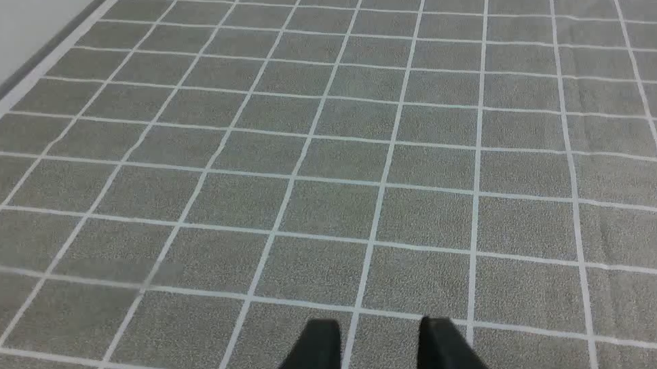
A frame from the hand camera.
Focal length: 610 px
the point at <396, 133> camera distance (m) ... 0.354
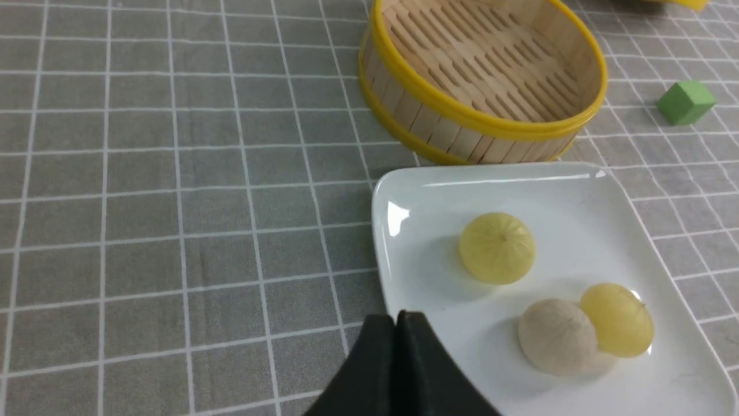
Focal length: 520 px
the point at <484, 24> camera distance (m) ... 0.513
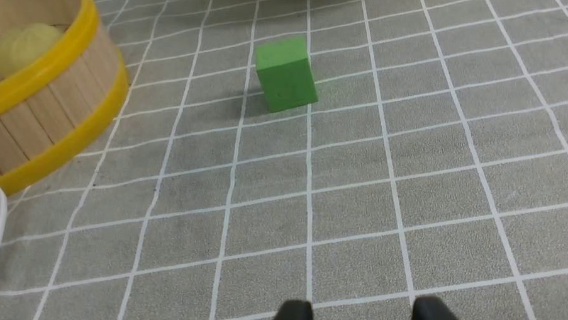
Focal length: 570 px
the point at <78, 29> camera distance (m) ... 0.418
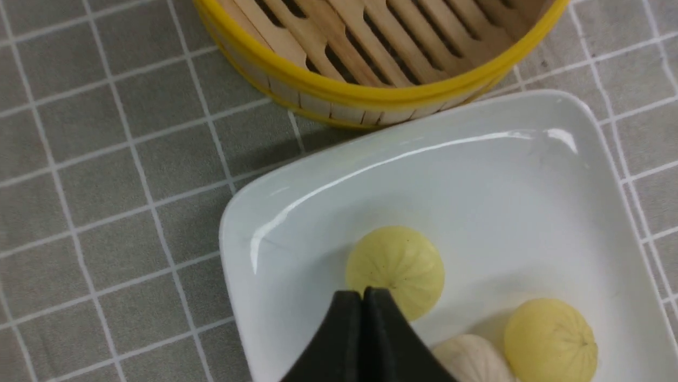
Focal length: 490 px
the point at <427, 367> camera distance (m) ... 0.081
